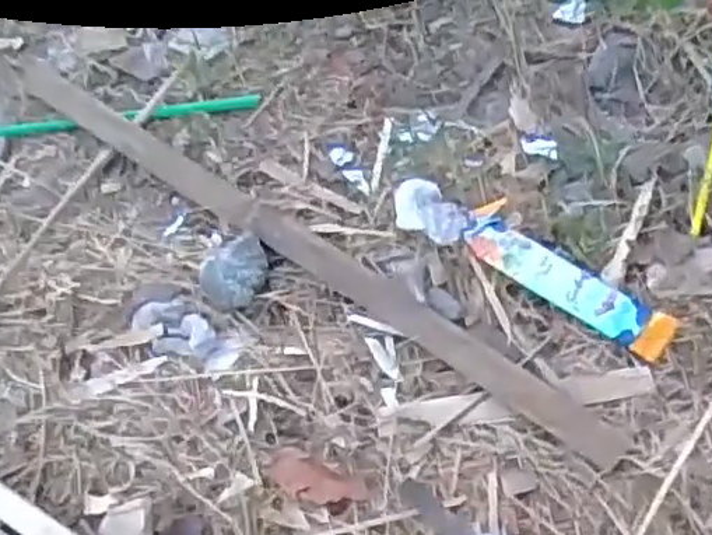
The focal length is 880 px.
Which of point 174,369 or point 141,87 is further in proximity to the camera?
point 141,87

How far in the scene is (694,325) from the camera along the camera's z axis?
1.786ft

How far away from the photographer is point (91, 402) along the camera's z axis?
1.833ft

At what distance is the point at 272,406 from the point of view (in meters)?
0.539

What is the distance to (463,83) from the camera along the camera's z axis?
2.240 feet

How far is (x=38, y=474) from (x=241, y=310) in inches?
6.20

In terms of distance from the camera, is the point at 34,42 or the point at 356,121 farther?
the point at 34,42

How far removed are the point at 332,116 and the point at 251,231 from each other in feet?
0.411

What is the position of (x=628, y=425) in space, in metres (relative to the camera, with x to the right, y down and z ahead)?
(0.163, 0.094, 0.525)

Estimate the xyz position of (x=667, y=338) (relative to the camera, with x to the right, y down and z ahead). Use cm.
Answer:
(19.4, 4.4, 54.6)

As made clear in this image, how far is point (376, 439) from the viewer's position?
0.536m

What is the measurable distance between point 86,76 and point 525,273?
38.5cm

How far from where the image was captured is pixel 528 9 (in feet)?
2.379

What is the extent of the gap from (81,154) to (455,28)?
1.016 ft

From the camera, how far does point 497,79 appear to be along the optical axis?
2.246ft

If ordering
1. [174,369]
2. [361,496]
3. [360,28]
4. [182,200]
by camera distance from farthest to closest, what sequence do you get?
[360,28], [182,200], [174,369], [361,496]

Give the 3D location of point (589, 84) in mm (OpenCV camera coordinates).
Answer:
(179, -140, 676)

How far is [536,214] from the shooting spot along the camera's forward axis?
60.7 centimetres

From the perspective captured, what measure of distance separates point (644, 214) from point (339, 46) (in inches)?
10.80

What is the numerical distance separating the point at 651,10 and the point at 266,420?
44.2 cm

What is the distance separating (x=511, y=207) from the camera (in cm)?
60.9

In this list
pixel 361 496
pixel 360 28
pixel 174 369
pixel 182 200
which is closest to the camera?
pixel 361 496

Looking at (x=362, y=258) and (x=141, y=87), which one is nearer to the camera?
(x=362, y=258)
